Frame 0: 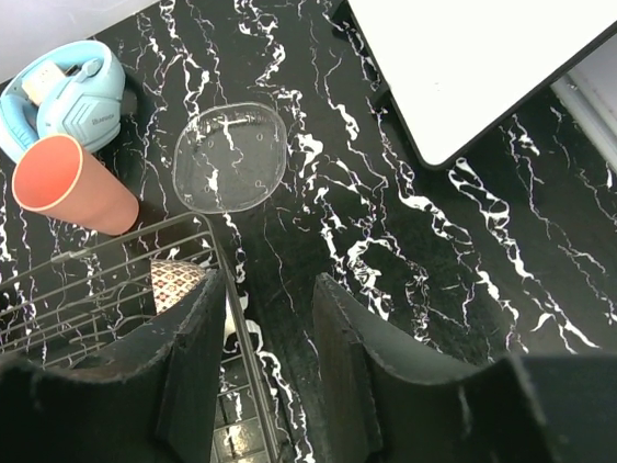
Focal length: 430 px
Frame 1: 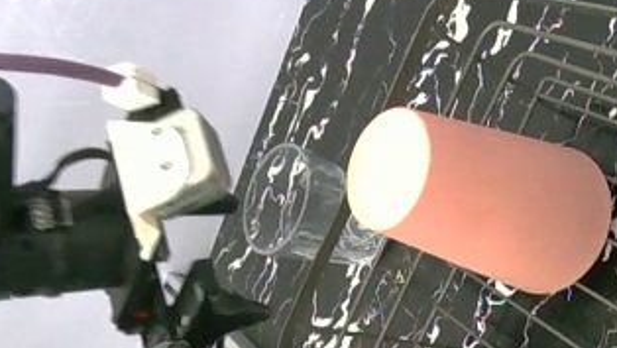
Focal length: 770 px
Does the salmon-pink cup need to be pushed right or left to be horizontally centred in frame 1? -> left
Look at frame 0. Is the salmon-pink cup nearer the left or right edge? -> left
